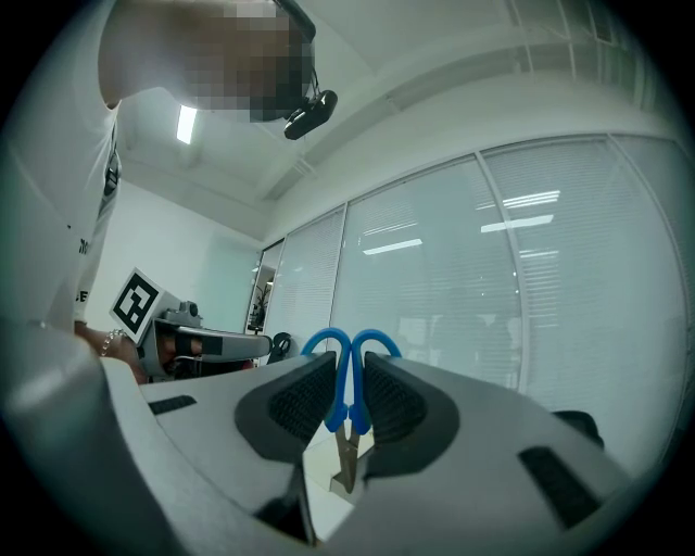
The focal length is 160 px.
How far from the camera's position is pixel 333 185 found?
1581mm

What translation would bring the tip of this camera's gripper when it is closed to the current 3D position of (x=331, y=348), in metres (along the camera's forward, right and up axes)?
(0.906, -0.108, -0.412)

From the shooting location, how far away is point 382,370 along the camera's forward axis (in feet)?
0.268

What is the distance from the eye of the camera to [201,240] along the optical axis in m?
1.866

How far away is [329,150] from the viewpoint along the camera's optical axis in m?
1.886

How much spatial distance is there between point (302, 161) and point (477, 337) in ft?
7.415

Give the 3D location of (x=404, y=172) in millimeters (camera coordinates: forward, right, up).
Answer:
(1003, 381, 723)

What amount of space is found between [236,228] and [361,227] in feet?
7.249

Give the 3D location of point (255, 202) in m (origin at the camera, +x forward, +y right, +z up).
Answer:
(2.510, -1.634, 1.286)

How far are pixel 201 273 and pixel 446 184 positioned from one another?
287.3cm

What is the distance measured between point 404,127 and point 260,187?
7.581 ft

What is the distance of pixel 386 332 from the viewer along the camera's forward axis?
0.823 meters

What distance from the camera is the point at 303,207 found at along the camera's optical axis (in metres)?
1.864

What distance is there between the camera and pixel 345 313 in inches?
40.50

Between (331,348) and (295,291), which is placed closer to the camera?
(331,348)

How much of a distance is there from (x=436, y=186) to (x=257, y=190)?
2.745 metres

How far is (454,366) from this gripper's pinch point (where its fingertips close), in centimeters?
72.2

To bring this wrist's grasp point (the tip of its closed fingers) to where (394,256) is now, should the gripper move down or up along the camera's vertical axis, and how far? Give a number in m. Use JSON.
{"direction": "up", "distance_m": 0.164}

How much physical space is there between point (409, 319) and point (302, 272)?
1051 millimetres

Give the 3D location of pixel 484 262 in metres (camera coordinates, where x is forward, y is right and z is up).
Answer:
(0.599, 0.588, 0.061)

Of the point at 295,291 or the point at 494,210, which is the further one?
the point at 295,291

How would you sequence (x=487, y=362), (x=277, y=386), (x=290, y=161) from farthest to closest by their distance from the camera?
(x=290, y=161)
(x=487, y=362)
(x=277, y=386)

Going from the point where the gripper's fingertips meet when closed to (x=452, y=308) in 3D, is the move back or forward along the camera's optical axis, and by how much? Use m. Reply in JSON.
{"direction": "forward", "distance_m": 0.542}

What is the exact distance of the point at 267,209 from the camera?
2.661m

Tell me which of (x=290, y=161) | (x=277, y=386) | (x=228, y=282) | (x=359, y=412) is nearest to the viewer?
(x=277, y=386)

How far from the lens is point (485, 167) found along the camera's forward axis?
2.136ft

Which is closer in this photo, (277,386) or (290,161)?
(277,386)
